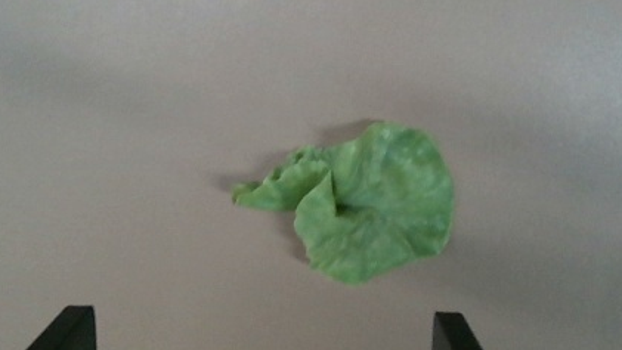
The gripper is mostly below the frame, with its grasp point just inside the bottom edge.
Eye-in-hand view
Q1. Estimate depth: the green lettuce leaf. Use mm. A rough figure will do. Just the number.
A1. 373

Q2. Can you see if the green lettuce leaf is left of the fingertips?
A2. no

